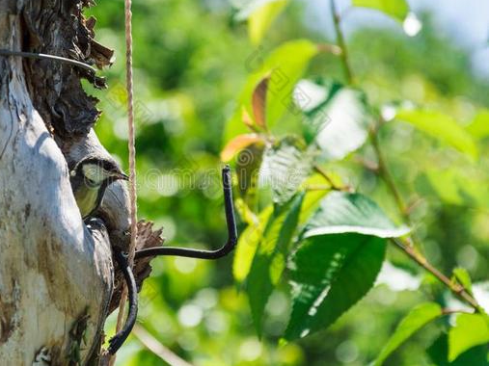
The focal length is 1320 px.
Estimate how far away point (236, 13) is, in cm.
81.0
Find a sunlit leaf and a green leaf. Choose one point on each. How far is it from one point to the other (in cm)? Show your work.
Sunlit leaf: pixel (336, 259), depth ≈ 79.0 cm
Green leaf: pixel (271, 257), depth ≈ 78.7 cm
Gap in the image plane ≈ 3.9 cm
Depth gap = 79.0 - 78.7 = 0.3 cm
Total distance = √(gap in the image plane² + depth gap²) = √(3.9² + 0.3²) = 3.9 cm
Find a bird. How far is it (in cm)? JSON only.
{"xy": [94, 182], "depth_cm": 68.4}
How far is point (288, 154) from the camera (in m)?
0.797
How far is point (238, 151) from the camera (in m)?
0.820
